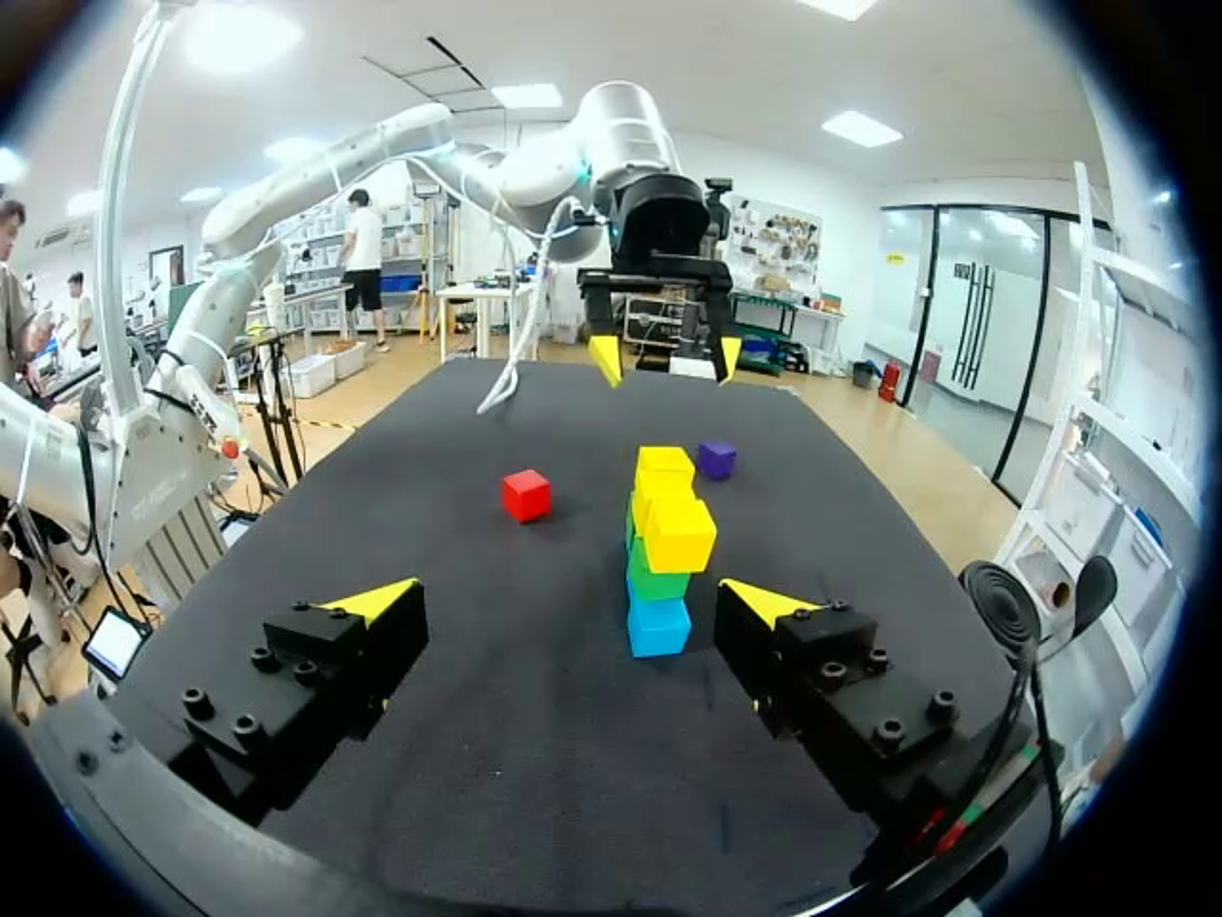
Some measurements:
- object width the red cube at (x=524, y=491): 4 centimeters
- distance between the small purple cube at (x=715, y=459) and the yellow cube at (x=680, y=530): 23 centimeters
